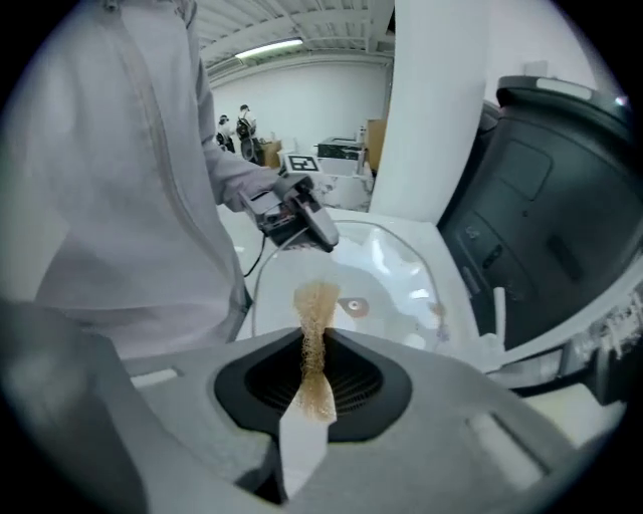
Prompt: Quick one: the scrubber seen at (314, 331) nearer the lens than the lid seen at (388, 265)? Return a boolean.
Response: True

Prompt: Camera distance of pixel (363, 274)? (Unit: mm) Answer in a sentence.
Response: From where the picture was taken, pixel (363, 274) is about 421 mm away.

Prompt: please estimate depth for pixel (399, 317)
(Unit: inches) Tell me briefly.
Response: Pixel (399, 317) is at a depth of 14 in.

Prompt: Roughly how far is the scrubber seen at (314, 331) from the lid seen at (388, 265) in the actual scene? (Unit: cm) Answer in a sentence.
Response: The vector from the scrubber seen at (314, 331) to the lid seen at (388, 265) has a length of 40 cm.

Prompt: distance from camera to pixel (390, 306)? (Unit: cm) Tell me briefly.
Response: The camera sees pixel (390, 306) at a depth of 38 cm.

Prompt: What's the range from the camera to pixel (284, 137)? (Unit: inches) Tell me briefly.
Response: From the lens, pixel (284, 137) is about 128 in away.

